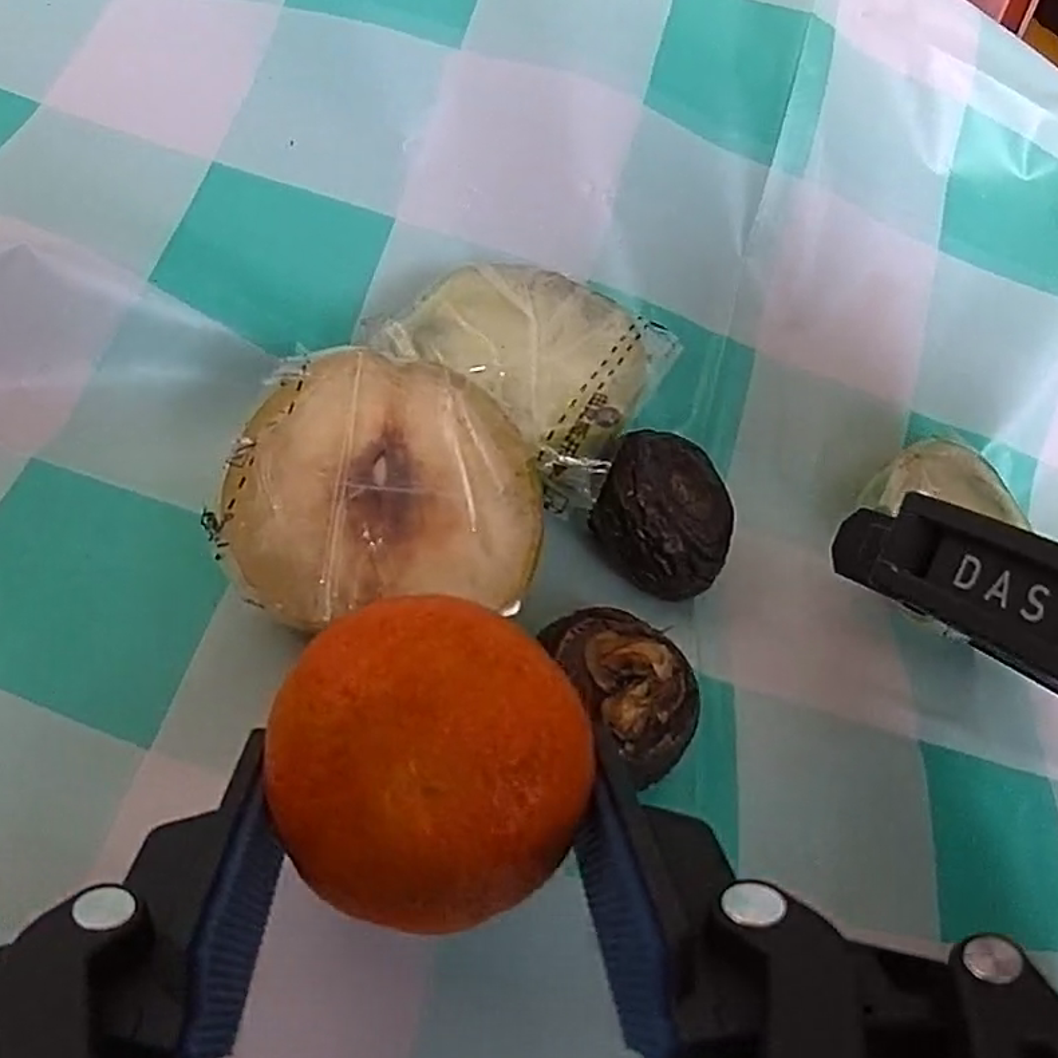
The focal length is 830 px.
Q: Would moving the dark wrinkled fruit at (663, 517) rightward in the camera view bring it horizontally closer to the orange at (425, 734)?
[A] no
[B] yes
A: A
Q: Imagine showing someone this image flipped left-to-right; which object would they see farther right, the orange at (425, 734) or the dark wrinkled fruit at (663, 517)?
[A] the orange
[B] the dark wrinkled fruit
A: A
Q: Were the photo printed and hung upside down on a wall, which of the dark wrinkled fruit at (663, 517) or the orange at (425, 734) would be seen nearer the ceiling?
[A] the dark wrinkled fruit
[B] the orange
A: B
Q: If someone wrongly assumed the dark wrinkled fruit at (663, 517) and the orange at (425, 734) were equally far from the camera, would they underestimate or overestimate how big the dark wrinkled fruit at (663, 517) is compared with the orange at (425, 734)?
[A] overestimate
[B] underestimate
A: B
